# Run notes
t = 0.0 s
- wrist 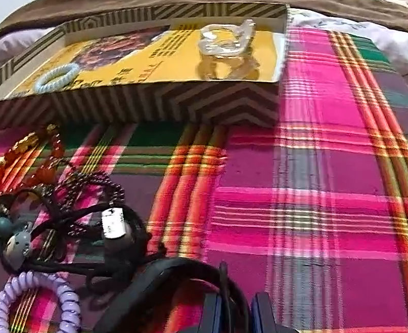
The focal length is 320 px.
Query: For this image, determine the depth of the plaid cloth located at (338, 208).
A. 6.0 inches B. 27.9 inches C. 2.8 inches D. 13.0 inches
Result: A
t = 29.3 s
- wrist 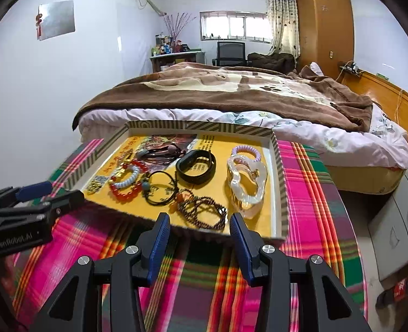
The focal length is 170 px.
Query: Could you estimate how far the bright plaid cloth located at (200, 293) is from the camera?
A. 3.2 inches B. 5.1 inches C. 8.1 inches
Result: B
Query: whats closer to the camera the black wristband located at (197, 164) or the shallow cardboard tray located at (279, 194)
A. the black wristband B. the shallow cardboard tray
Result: B
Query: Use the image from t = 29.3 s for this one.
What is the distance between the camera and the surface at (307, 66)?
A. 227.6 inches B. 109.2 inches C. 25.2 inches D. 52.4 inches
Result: D
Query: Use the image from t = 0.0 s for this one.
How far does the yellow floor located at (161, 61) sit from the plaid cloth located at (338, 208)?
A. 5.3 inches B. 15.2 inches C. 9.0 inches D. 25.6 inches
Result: C
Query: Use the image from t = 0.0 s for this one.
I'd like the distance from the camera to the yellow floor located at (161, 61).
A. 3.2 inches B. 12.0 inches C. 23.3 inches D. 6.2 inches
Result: B
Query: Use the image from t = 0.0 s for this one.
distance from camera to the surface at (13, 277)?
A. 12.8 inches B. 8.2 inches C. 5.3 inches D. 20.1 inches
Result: C
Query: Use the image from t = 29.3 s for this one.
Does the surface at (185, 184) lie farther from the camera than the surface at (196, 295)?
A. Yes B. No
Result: A
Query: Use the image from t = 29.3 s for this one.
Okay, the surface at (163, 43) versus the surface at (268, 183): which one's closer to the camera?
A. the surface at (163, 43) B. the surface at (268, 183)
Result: B
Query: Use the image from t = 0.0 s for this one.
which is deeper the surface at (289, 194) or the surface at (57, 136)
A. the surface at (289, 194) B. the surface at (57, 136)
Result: B
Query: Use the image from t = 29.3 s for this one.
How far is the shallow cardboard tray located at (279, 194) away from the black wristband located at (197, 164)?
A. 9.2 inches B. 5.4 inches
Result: B
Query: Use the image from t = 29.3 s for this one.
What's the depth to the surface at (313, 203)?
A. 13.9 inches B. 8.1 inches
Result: B
